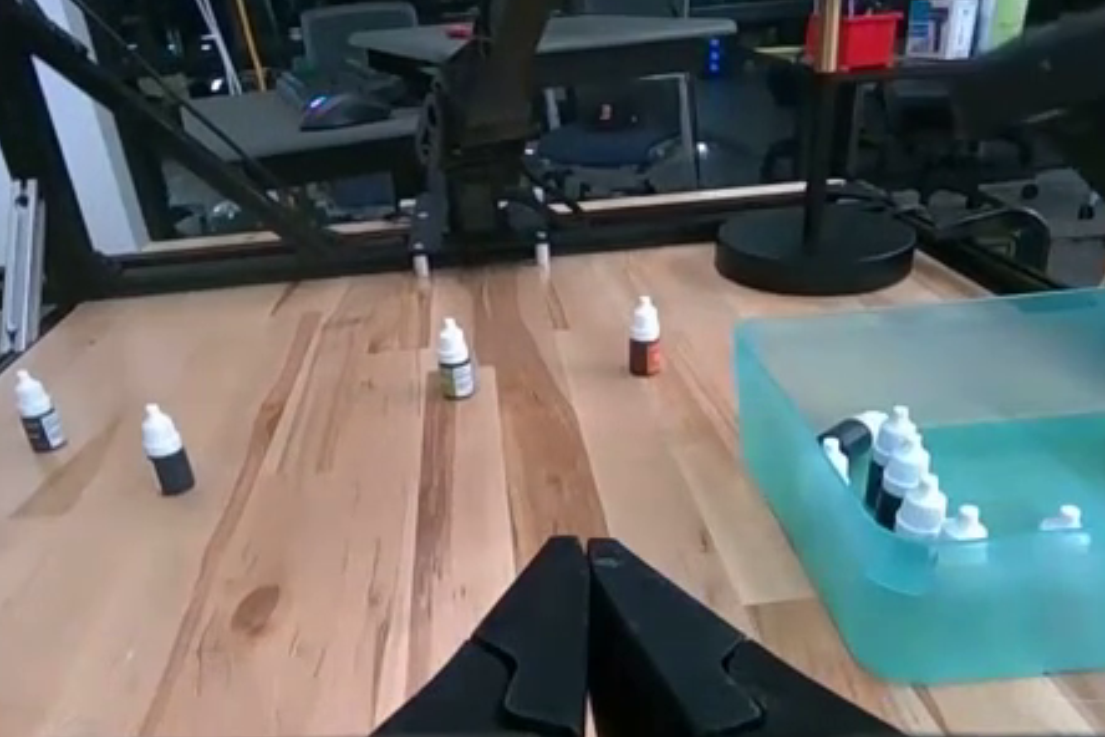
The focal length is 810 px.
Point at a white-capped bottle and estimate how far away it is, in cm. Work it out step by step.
Pixel: (38, 414)
Edges: (27, 372), (48, 449)
Size in the image = √((48 - 27)² + (449 - 372)²) = 80 px
Actual size ≈ 4.6 cm
Depth = focal length × actual size / size in the image = 810 × 4.6 / 80 = 46.6 cm
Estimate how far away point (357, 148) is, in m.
1.044
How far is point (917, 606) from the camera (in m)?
0.256
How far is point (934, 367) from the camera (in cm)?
41.2
